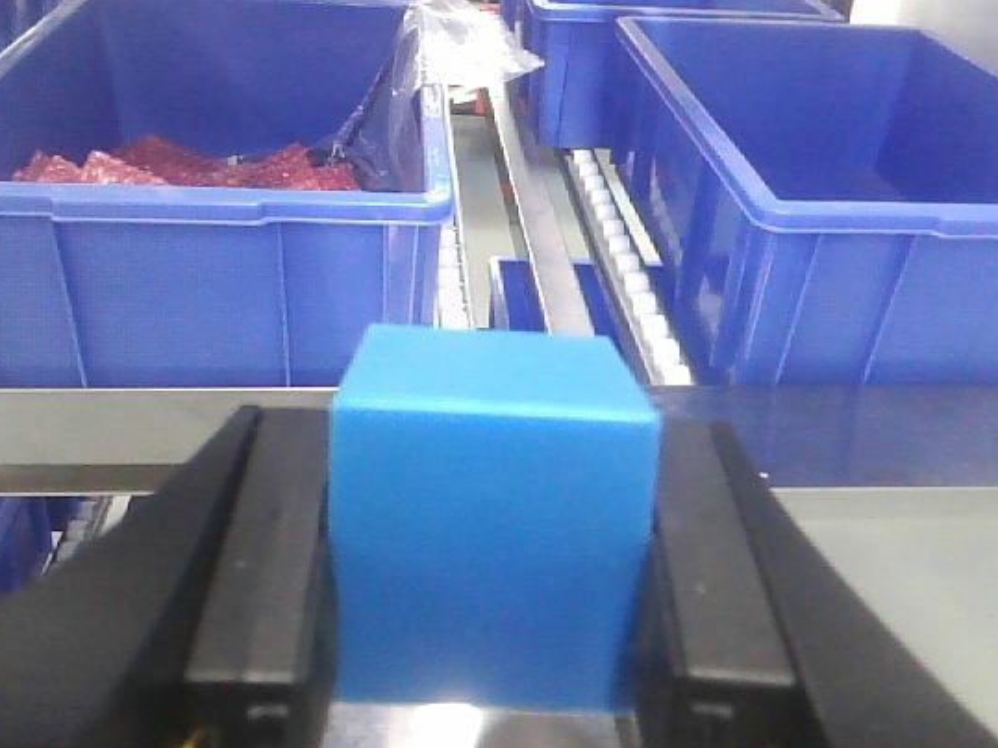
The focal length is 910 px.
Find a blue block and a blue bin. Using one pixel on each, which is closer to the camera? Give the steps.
Blue block: at (493, 454), depth ≈ 9.2 cm
Blue bin: at (913, 263), depth ≈ 61.5 cm
Comparison: 9.2 < 61.5
Closer to the camera: blue block
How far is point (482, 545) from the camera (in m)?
0.097
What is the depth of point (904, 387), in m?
0.657
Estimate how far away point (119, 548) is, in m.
0.086
